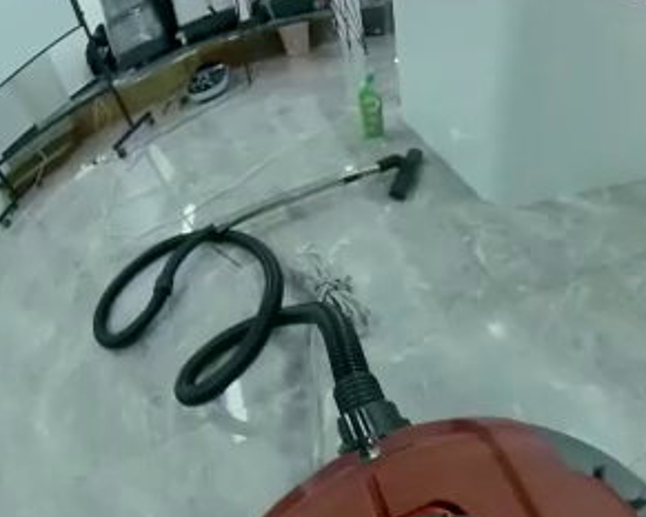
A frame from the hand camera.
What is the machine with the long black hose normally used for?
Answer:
It is normally used for vacuuming up dust and dirt.
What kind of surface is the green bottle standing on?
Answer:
It is standing on a shiny grey floor with a marble-like pattern.
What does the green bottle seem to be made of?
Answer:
It seems to be made of plastic.
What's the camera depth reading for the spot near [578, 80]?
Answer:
62.4cm
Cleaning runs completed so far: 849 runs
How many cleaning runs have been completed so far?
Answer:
So far, 849 runs have been completed.
